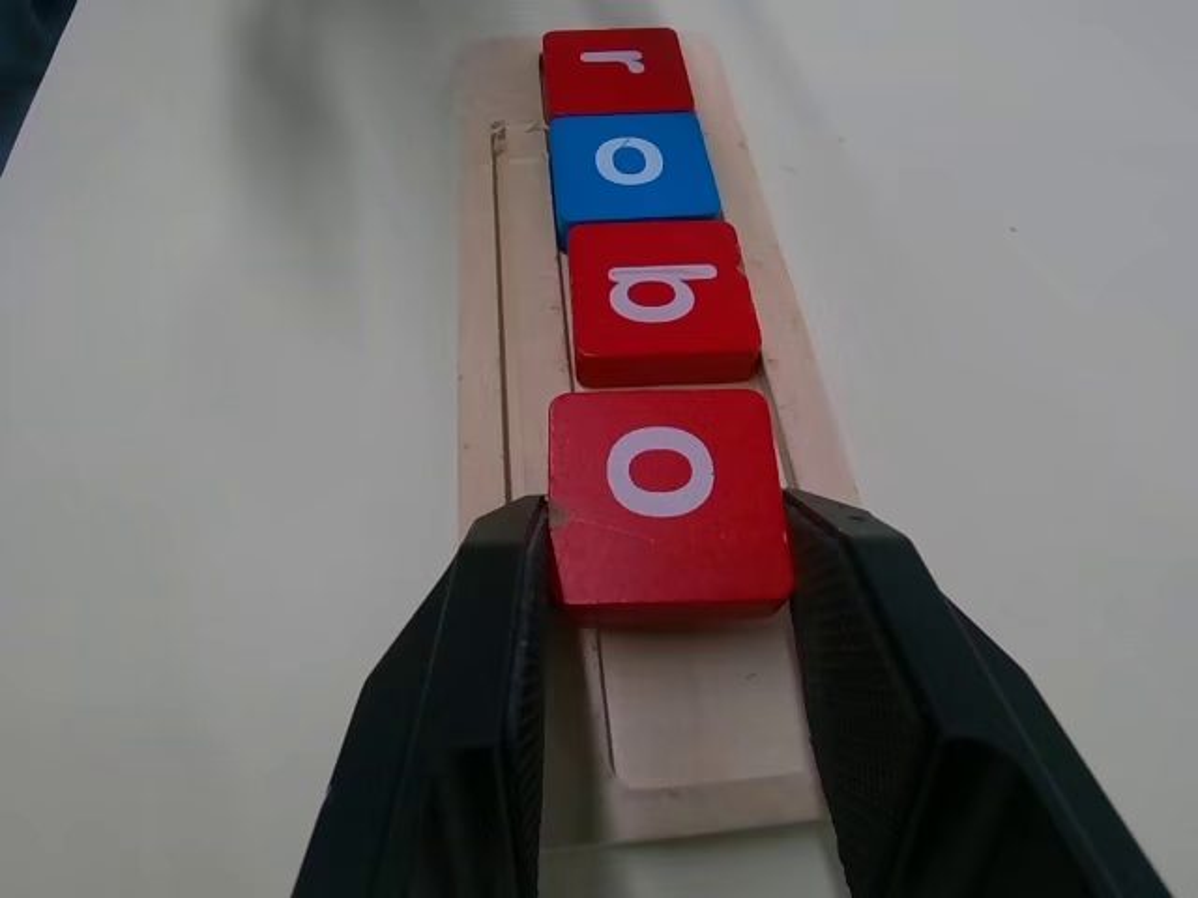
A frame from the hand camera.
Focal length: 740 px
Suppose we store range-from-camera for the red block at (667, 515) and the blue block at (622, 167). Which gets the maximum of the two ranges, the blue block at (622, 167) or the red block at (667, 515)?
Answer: The blue block.
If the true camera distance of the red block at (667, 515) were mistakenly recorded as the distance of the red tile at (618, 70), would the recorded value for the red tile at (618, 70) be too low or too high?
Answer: Too low.
